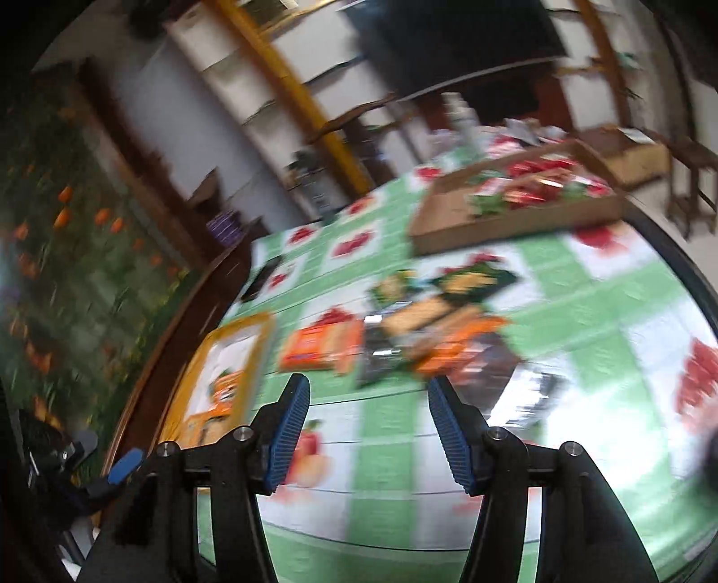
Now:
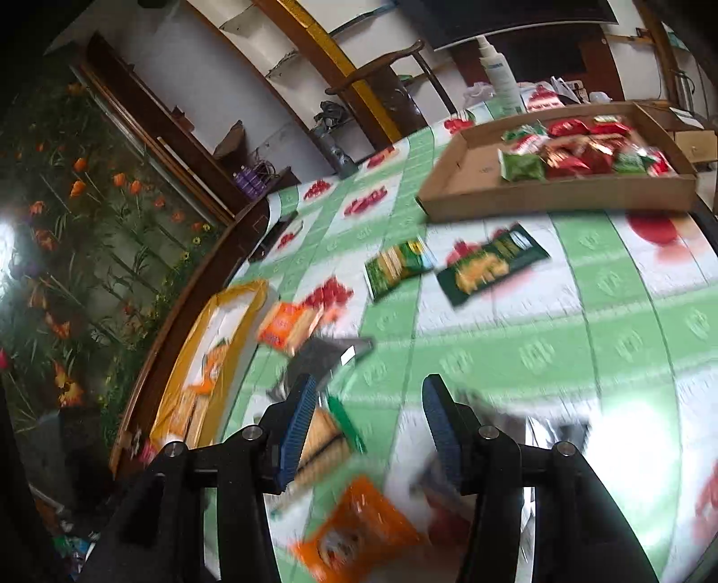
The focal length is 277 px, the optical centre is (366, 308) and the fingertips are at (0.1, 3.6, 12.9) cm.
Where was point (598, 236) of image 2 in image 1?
[552, 248]
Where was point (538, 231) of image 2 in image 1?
[506, 251]
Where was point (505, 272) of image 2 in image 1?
[483, 284]
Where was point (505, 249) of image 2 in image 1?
[480, 267]
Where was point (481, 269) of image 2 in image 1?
[465, 283]
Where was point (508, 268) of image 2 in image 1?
[485, 280]
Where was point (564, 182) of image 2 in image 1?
[521, 212]
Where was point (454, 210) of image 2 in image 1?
[437, 243]
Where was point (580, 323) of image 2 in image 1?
[545, 308]
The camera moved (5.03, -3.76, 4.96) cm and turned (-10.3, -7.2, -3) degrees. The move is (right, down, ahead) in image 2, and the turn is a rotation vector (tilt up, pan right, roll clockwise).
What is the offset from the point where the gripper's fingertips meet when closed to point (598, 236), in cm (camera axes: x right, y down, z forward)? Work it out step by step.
In image 1: (552, 248)
Lens distortion: too large to triangulate
Estimated depth: about 16.4 cm
Right of the camera: about 19.4 cm
Down from the camera: about -6.0 cm
From the fingertips = (right, down, depth) - fingertips = (19.4, -6.0, 16.4) - (0.1, 3.6, 12.9) = (19.3, -9.6, 3.5) cm
Is that point where the fingertips would close? no
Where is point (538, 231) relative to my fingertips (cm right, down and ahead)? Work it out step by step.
In image 1: (506, 251)
Lens distortion: too large to triangulate
Estimated depth: about 20.8 cm
Right of the camera: about 15.5 cm
Down from the camera: about -7.0 cm
From the fingertips = (right, down, depth) - fingertips = (15.5, -7.0, 20.8) - (0.1, 3.6, 12.9) = (15.4, -10.6, 7.9) cm
Is that point where the fingertips would close? no
